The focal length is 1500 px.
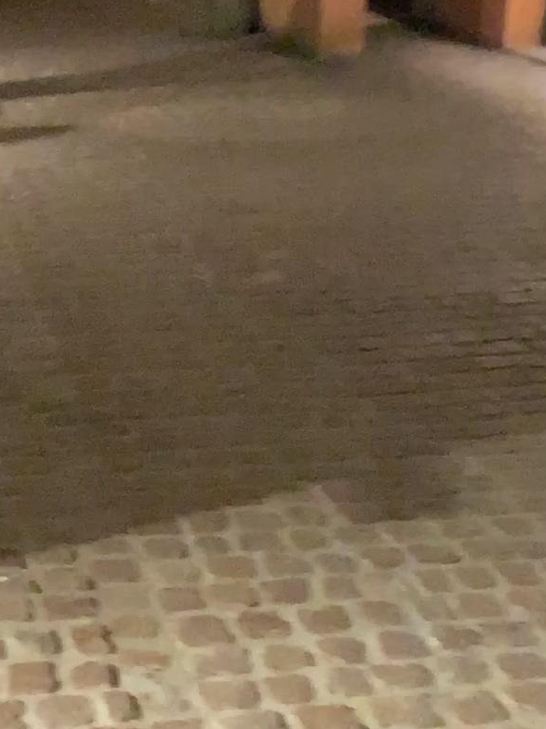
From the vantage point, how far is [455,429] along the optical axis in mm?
3660

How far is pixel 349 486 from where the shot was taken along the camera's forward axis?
3.31 m

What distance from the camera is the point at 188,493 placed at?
10.6 feet

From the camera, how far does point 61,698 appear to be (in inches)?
95.7

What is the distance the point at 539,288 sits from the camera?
4.84 metres

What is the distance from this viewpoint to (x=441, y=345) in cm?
426

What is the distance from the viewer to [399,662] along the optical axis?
8.55 ft
